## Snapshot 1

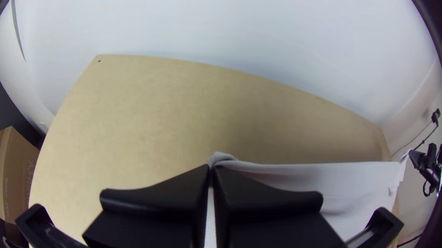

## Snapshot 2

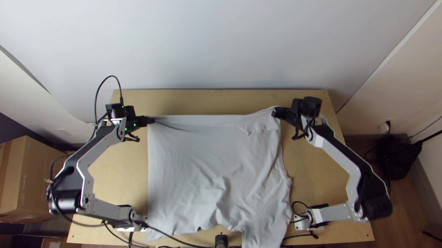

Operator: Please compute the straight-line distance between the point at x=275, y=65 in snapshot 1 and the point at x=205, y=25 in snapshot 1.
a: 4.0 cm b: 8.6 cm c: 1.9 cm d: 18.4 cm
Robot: d: 18.4 cm
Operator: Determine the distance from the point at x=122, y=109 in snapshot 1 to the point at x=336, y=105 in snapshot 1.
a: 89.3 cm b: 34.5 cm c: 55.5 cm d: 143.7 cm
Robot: c: 55.5 cm
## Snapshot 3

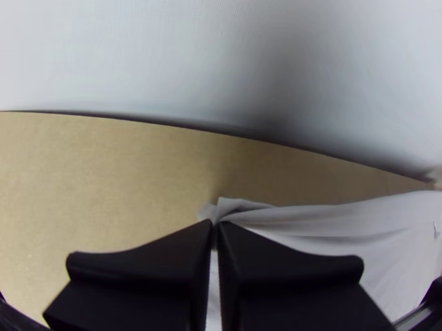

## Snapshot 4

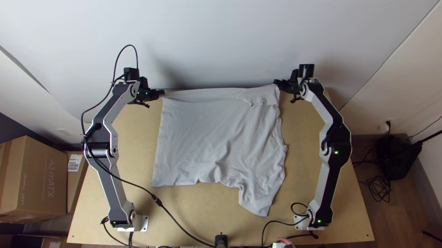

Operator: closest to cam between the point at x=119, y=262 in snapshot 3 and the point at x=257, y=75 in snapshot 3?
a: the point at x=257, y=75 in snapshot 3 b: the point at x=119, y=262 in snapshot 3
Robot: b: the point at x=119, y=262 in snapshot 3
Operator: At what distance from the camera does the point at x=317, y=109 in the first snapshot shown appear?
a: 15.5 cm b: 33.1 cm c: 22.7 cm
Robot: b: 33.1 cm
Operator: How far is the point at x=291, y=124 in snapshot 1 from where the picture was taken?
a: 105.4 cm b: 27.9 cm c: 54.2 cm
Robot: b: 27.9 cm
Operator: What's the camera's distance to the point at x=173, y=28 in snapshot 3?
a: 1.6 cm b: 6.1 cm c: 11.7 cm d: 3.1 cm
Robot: c: 11.7 cm
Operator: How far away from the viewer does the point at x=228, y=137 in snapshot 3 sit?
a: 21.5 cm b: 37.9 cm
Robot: a: 21.5 cm
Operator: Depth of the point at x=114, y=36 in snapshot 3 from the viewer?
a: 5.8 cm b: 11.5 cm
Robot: b: 11.5 cm
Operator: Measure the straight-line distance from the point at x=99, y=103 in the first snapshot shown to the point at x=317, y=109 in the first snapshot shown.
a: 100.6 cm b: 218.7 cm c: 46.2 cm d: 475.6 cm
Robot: c: 46.2 cm
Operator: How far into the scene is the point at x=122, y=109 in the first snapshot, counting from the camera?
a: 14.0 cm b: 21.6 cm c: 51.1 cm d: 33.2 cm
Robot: b: 21.6 cm
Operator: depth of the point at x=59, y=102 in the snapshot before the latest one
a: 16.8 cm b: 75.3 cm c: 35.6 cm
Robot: a: 16.8 cm
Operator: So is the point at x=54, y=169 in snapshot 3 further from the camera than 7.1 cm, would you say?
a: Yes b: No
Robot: a: Yes
